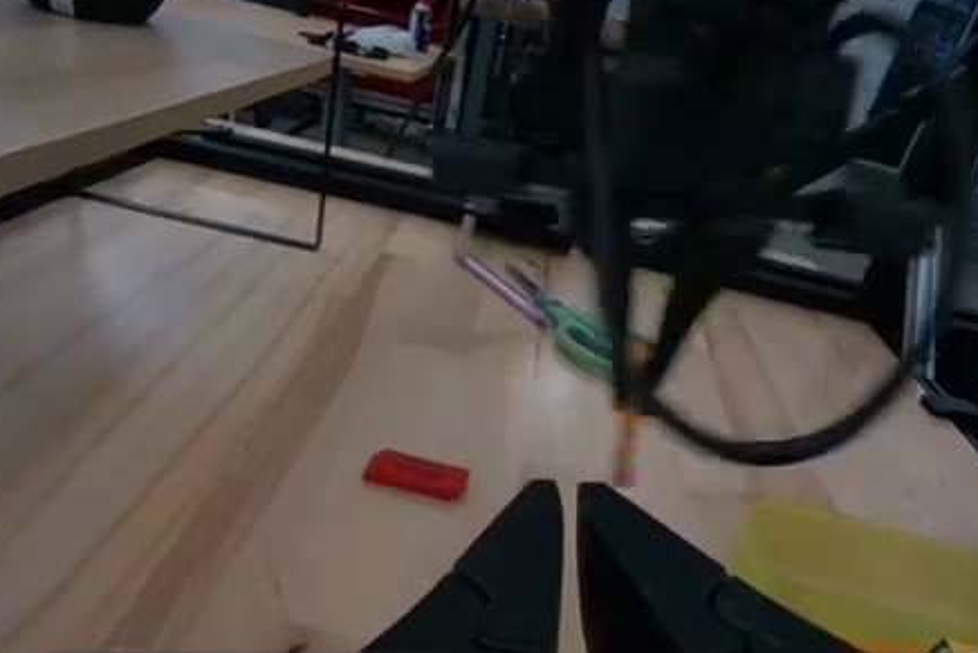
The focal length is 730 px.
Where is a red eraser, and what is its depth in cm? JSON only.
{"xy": [398, 470], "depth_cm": 37.3}
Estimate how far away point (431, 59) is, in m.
2.49
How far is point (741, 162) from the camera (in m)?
0.23
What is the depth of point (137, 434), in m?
0.36
